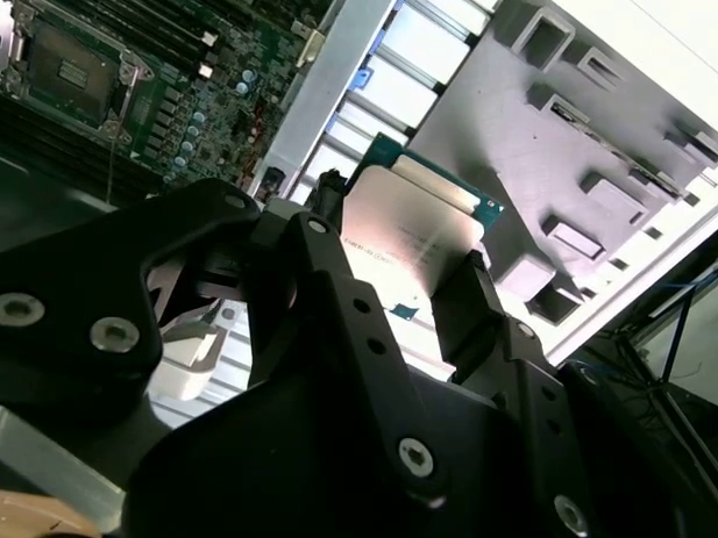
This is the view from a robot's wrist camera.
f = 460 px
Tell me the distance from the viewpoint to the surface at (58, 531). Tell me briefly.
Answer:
The distance from the camera to the surface at (58, 531) is 94.3 cm.
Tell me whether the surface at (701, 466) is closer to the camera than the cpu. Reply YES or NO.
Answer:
NO
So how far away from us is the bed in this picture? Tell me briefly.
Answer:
I don't see any bed in this image.
